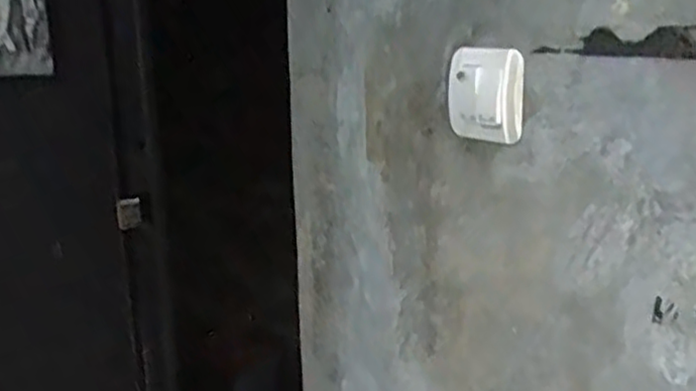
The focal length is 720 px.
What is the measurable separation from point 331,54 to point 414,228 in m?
0.252

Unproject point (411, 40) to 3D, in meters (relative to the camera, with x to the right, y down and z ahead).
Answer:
(0.064, -0.158, 0.740)

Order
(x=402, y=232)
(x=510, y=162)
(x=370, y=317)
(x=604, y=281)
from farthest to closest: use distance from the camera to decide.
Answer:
(x=370, y=317) → (x=402, y=232) → (x=510, y=162) → (x=604, y=281)

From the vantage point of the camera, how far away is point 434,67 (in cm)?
69.5

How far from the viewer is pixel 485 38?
649 millimetres

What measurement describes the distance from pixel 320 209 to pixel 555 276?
0.361 m

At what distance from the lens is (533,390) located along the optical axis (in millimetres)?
649

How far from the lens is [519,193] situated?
2.073ft

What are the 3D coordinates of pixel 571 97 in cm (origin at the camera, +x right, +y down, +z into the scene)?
(17.8, -7.8, 57.6)

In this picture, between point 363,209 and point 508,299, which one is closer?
point 508,299

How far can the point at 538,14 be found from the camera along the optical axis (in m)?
0.592

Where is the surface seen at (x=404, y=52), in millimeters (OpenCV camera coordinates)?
(59, -148, 753)

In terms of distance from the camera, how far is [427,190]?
2.420 ft

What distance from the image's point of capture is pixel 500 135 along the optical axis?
2.068 ft

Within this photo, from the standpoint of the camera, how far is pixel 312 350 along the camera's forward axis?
3.331ft

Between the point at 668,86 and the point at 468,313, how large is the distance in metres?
0.297

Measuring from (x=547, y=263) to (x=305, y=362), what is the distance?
1.694ft

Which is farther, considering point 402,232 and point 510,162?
point 402,232

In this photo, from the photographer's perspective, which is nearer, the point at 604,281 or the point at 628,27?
the point at 628,27

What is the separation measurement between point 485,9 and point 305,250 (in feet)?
1.429

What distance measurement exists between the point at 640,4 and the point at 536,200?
18.0 centimetres

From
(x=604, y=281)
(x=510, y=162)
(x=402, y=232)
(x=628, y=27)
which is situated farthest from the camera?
(x=402, y=232)

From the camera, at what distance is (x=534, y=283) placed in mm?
634
